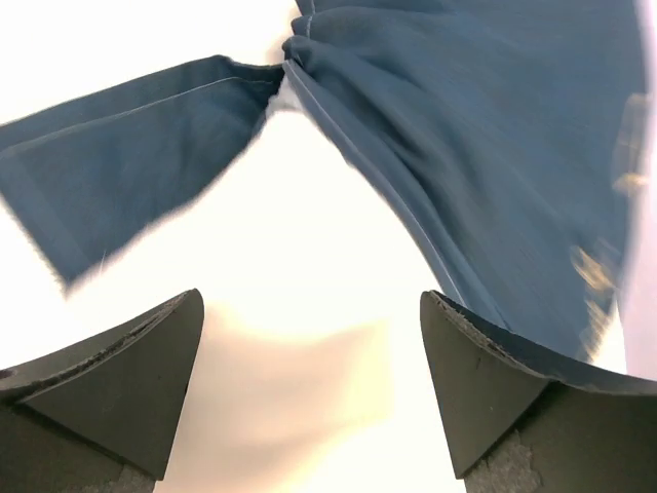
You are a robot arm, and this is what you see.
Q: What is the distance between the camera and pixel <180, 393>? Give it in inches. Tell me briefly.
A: About 5.0in.
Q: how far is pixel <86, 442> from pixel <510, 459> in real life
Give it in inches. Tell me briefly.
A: 3.2in or so.
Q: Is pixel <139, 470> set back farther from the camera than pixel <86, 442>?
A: Yes
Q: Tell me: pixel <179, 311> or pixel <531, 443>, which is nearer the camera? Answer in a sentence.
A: Pixel <531, 443> is the nearer one.
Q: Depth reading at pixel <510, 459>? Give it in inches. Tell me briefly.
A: Around 3.1in.
